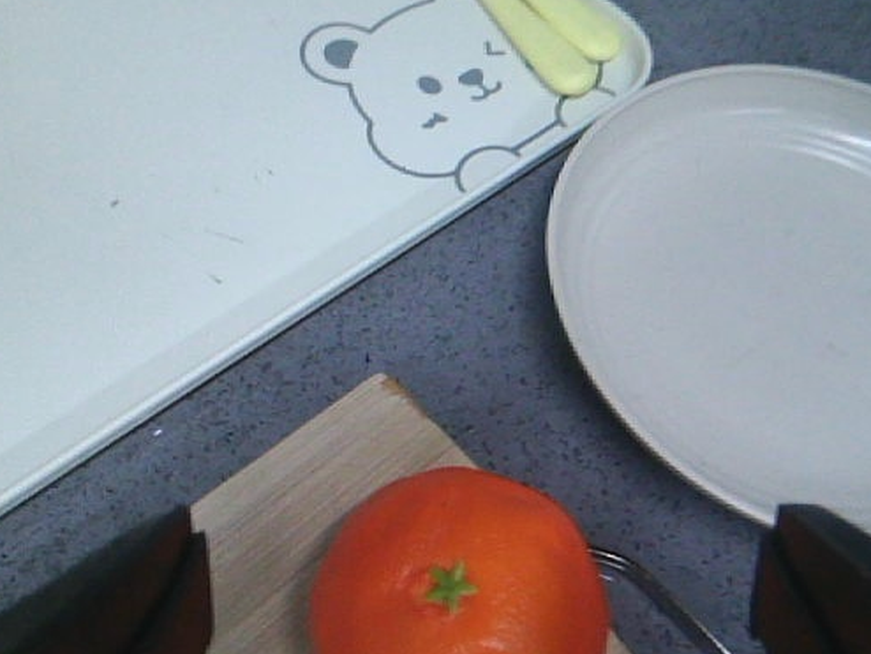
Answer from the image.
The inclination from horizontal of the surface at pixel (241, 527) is 1°.
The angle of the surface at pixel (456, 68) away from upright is 90°.
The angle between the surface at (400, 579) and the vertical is 71°.
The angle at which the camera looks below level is 59°.
